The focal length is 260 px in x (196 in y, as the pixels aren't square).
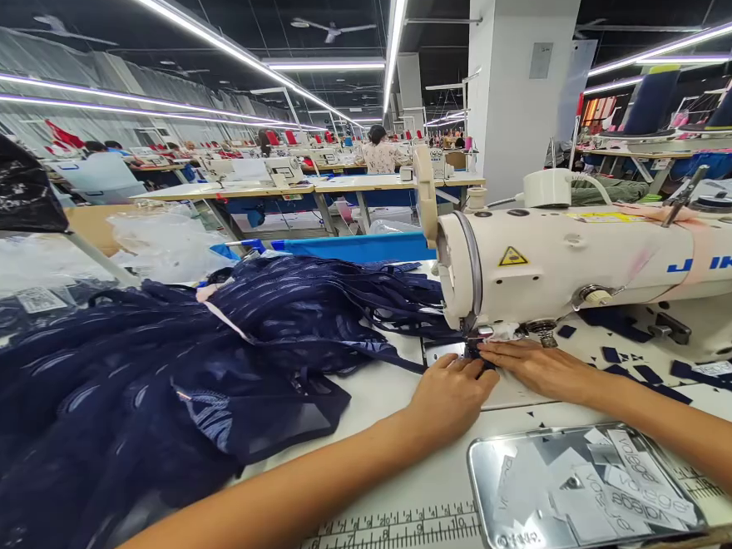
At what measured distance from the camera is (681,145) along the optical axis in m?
0.330

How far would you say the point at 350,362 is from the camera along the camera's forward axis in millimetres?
337

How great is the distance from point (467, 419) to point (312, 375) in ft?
0.669

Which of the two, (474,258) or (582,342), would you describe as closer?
(474,258)

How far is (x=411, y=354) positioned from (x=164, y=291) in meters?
0.347

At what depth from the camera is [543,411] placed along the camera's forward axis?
0.234 metres

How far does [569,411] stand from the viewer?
226 mm

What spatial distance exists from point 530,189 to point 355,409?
35.4cm

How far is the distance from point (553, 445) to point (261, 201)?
2.350 metres

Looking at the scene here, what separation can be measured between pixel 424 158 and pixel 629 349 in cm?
39.6

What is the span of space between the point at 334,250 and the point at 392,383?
1.995 ft

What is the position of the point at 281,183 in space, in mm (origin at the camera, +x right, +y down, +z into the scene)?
(-522, -798, 1979)

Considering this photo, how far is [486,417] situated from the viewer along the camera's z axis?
0.807 feet

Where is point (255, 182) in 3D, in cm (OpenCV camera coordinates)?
(-76.4, -89.8, 224.3)

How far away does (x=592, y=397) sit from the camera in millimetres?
201

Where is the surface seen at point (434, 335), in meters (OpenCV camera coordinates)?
(0.098, 0.116, 0.365)

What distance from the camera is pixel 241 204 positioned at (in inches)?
85.77

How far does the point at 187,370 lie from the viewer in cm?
29.1

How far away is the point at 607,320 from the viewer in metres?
0.316
